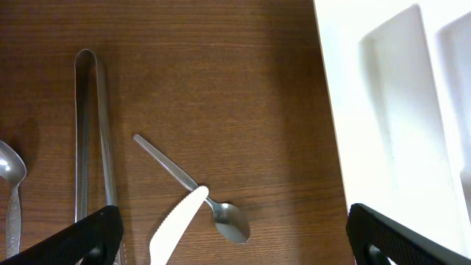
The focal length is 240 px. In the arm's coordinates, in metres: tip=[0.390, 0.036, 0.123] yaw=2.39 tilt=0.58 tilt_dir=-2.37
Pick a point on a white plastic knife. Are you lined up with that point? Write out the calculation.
White plastic knife: at (167, 235)
Going straight down, the gripper lands at: (230, 185)
Error right in the image ≈ -0.057 m
Error up in the image ≈ -0.045 m
Image right, in the arm's axes = (cos(yaw), sin(yaw)) = (cos(2.39), sin(2.39)) = (-0.731, 0.683)
Image up, in the arm's axes = (-sin(yaw), cos(yaw)) = (-0.683, -0.731)
Move = error right · image right + error up · image up = -0.057 · (-0.731, 0.683) + (-0.045) · (-0.683, -0.731) = (0.072, -0.006) m
Goal = tip + move = (0.390, 0.036) + (0.072, -0.006) = (0.462, 0.030) m
Distance to move = √(0.072² + (-0.006)²) = 0.072 m
Lined up (within 0.02 m)? 0.072 ≥ 0.02, so no
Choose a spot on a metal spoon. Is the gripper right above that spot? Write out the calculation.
Metal spoon: at (232, 227)
Going straight down, the gripper lands at: (230, 185)
Error right in the image ≈ 0.002 m
Error up in the image ≈ -0.034 m
Image right, in the arm's axes = (cos(yaw), sin(yaw)) = (cos(2.39), sin(2.39)) = (-0.731, 0.683)
Image up, in the arm's axes = (-sin(yaw), cos(yaw)) = (-0.683, -0.731)
Move = error right · image right + error up · image up = 0.002 · (-0.731, 0.683) + (-0.034) · (-0.683, -0.731) = (0.022, 0.026) m
Goal = tip + move = (0.390, 0.036) + (0.022, 0.026) = (0.412, 0.062) m
Distance to move = √(0.022² + 0.026²) = 0.034 m
Lined up (within 0.02 m)? 0.034 ≥ 0.02, so no
